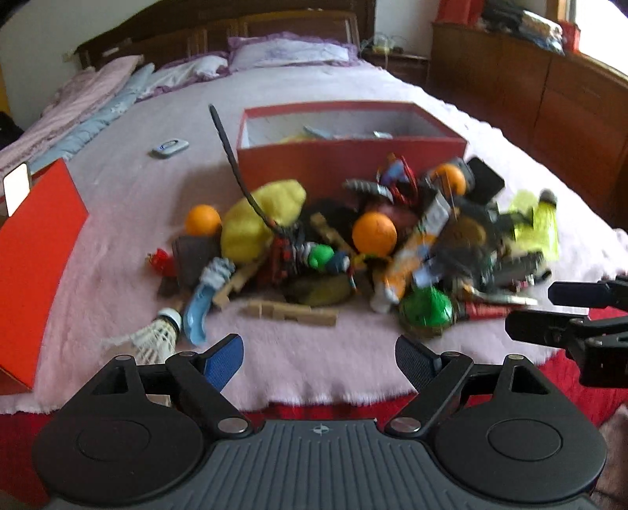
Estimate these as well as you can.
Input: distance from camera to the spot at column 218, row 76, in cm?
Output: 114.1 centimetres
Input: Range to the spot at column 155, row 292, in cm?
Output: 26.3 centimetres
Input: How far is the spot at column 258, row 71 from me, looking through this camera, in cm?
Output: 118.8 centimetres
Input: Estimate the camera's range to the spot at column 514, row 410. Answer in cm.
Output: 5.6 centimetres
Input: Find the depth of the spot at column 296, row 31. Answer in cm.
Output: 137.5 centimetres
